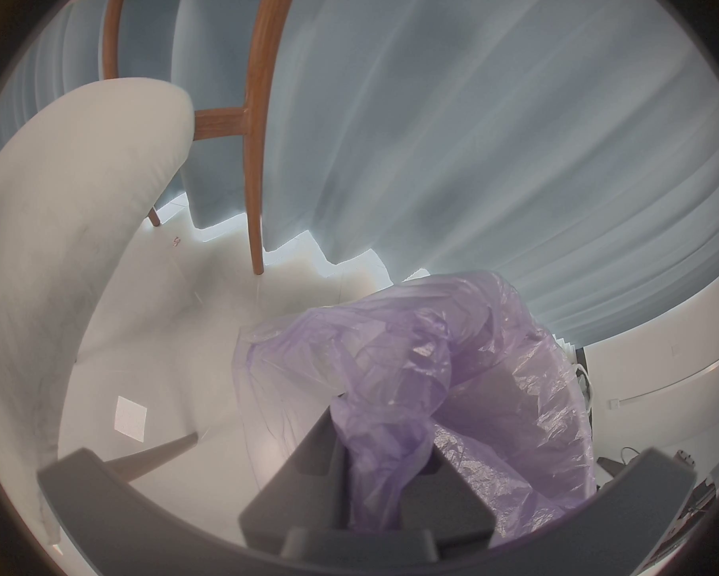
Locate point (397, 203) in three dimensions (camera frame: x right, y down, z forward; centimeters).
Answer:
(8.4, -18.7, 42.9)

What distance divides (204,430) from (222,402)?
7.2 centimetres

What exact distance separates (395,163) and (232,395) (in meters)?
0.529

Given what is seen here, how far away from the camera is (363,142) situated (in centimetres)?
31.1

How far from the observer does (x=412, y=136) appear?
245 mm

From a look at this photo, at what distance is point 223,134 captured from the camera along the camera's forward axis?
0.511 ft

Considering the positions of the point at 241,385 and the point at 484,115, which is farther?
the point at 241,385

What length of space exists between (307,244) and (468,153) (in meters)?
0.458

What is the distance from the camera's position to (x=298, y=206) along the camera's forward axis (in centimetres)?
43.7

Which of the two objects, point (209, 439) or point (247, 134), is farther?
point (209, 439)

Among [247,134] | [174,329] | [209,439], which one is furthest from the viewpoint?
[174,329]

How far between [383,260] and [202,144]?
0.515m

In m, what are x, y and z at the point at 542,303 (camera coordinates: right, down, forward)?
(0.784, 0.066, 0.698)

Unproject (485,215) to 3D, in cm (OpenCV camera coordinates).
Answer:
(24.2, -13.9, 34.6)

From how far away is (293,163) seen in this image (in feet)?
1.000

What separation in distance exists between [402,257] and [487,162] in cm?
30.4

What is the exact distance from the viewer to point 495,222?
463 millimetres

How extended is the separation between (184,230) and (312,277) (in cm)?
38.0

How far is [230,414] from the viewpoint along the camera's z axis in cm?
34.1

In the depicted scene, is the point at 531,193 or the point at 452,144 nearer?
the point at 452,144

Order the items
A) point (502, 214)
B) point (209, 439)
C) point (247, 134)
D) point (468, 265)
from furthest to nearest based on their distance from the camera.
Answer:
1. point (468, 265)
2. point (502, 214)
3. point (209, 439)
4. point (247, 134)

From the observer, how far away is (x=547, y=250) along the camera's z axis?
469 millimetres

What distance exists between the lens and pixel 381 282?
0.640 meters
